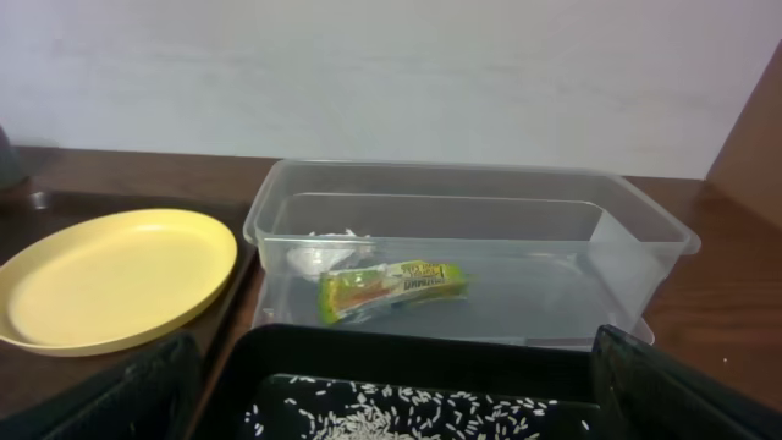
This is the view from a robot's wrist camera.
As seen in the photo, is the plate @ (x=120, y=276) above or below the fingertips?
Above
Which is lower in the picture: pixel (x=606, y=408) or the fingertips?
Pixel (x=606, y=408)
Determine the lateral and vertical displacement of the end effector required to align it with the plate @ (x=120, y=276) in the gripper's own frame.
Left by 241 mm; down by 123 mm
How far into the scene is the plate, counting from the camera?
353 mm
